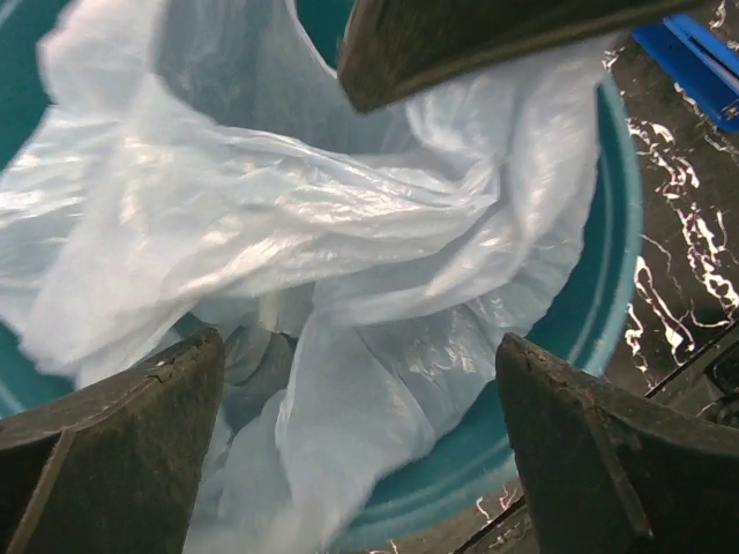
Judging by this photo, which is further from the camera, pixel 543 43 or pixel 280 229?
pixel 280 229

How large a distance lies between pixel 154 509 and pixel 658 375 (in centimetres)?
48.3

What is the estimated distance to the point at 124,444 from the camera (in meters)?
0.087

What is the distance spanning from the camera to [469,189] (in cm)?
12.4

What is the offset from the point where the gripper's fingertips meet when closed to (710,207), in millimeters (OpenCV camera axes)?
(353, -91, 360)

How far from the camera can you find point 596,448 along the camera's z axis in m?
0.085

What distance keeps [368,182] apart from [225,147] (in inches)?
1.52

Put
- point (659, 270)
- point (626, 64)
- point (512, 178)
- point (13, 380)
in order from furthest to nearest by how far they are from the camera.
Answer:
1. point (626, 64)
2. point (659, 270)
3. point (13, 380)
4. point (512, 178)

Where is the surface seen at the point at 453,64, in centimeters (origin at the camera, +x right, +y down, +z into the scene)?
(1.8, -4.7, 10.9)

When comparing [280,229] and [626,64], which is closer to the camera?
[280,229]

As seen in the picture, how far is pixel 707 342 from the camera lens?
478mm

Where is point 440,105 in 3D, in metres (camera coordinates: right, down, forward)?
(0.017, -0.041, 0.121)

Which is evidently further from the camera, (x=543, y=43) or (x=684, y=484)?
(x=543, y=43)

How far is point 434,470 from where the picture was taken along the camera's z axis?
6.39 inches

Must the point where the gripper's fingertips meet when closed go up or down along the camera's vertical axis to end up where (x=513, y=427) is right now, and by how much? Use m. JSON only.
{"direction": "down", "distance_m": 0.021}

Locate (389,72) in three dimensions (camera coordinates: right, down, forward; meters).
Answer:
(0.005, -0.046, 0.111)

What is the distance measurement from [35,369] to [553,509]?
6.23 inches

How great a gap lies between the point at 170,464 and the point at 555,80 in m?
0.121

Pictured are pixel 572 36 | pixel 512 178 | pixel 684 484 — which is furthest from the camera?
pixel 512 178

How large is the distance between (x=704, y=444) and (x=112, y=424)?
0.090m

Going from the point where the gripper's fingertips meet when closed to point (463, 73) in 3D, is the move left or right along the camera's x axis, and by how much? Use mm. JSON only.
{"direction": "right", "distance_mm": 24}

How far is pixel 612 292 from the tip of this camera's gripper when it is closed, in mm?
94

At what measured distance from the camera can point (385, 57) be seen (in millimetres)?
109

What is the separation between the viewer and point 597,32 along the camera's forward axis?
3.83 inches

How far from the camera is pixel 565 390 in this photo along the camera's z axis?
9.9cm

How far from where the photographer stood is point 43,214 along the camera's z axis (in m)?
0.141

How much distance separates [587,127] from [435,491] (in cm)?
11.2
